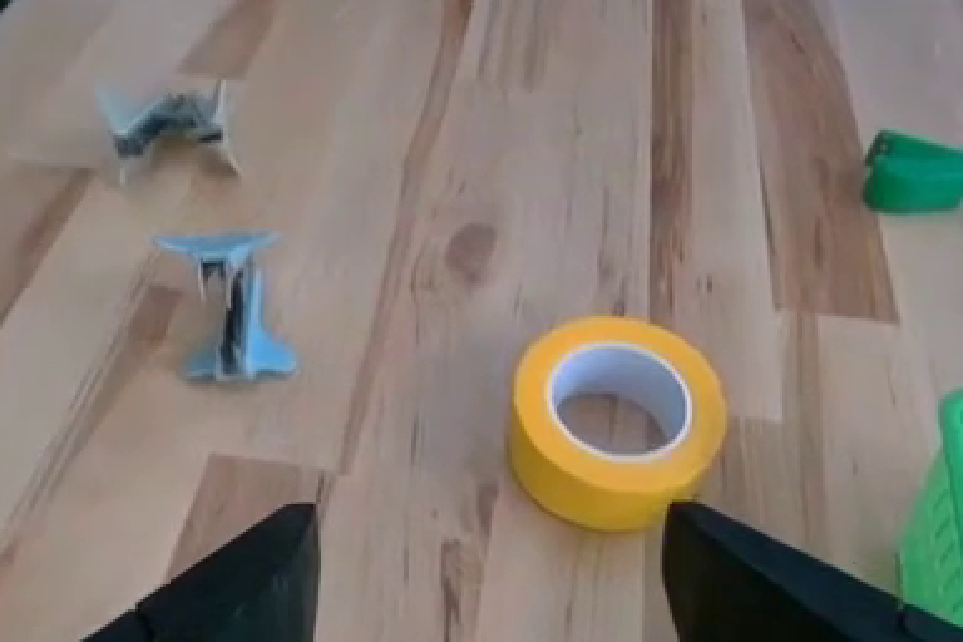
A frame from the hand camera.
(1) Which would survive longer if the image were gradually cropped from the left: the yellow tape roll @ (618, 420) or the blue-grey staple remover @ (239, 347)?
Solution: The yellow tape roll.
(2) To widen the gap between the blue-grey staple remover @ (239, 347) and the yellow tape roll @ (618, 420) by moving only the yellow tape roll @ (618, 420), should it be shoved right or left in the image?
Solution: Right.
